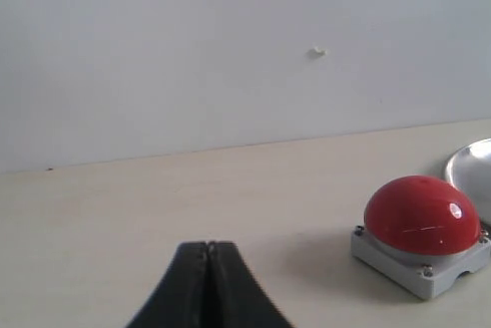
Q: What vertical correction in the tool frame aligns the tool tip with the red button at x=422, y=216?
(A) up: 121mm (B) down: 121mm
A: B
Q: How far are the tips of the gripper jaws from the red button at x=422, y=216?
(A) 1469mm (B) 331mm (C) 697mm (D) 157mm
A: B
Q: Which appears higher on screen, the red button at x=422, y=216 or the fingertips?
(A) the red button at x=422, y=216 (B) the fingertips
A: A
